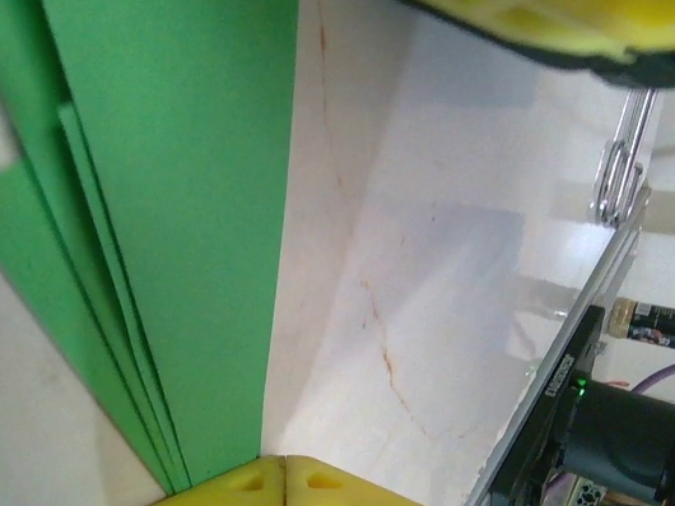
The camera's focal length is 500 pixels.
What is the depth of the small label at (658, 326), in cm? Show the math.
Actual size ≈ 3.6 cm
Opposite edges: (654, 344), (663, 306)
Size in the image = √((663 - 654)² + (344 - 306)²) = 39 px
Depth = focal length × actual size / size in the image = 500 × 3.6 / 39 = 46.2 cm
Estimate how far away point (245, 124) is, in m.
0.069
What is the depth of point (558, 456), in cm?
31.1
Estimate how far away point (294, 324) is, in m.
0.091
